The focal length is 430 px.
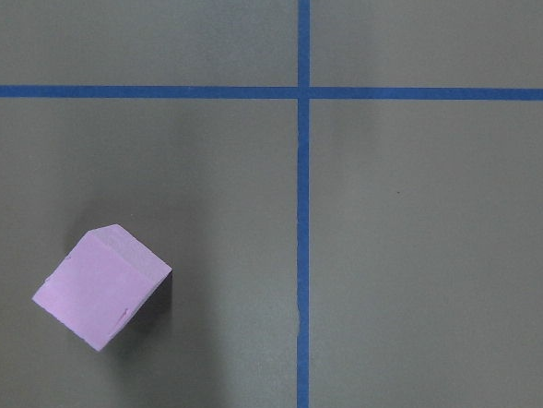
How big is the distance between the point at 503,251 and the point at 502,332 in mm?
70

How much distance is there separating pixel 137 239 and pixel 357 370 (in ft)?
0.71

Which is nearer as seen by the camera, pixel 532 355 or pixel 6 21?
pixel 6 21

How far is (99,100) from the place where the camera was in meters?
0.35

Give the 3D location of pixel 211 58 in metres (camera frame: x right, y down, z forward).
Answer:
(-0.050, -0.121, 0.351)

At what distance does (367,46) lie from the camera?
0.35 m

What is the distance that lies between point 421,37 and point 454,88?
50 mm

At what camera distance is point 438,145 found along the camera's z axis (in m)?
0.36

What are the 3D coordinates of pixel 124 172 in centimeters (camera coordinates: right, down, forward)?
(-12.2, -2.7, 35.3)

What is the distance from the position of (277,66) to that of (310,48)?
31 mm

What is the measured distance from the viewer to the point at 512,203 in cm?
36.2

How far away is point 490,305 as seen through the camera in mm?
366

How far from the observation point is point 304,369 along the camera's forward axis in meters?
0.36

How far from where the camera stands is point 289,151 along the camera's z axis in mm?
356

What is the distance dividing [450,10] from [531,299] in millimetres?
255

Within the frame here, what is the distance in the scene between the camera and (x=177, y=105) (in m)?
0.35

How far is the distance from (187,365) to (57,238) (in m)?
0.15

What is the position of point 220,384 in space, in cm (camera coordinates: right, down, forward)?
(-4.3, 15.3, 36.3)

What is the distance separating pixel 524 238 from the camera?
0.36 metres
